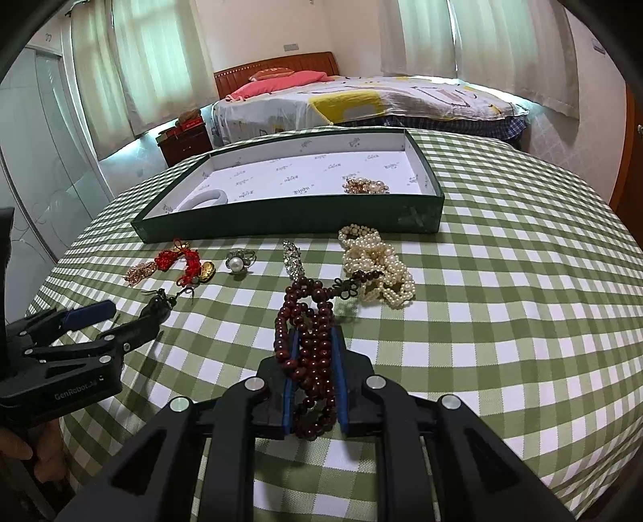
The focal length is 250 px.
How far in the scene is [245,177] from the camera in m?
0.33

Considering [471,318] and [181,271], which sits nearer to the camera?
[471,318]

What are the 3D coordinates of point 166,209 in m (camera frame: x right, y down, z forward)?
(-0.206, -0.093, 0.292)

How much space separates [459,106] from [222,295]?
3.520 feet

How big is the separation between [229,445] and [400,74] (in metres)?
2.33

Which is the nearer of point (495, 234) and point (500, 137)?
point (495, 234)

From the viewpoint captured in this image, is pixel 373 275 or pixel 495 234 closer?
pixel 373 275

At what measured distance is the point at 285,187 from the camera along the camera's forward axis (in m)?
0.28

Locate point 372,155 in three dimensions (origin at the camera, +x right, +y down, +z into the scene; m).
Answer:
(0.084, -0.172, 0.313)

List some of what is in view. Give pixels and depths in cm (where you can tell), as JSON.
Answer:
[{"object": "pearl necklace", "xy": [378, 265]}, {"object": "pendant", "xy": [155, 307], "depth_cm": 15.1}]

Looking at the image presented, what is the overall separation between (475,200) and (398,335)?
0.603ft

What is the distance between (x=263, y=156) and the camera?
1.186 feet

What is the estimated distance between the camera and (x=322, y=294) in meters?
0.13

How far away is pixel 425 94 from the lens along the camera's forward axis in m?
0.67

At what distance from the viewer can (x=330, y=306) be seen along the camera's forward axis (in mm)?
129

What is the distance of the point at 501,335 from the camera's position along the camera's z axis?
11.2 cm

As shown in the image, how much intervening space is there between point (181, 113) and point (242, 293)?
8.283 feet

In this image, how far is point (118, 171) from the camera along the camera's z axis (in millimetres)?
1765
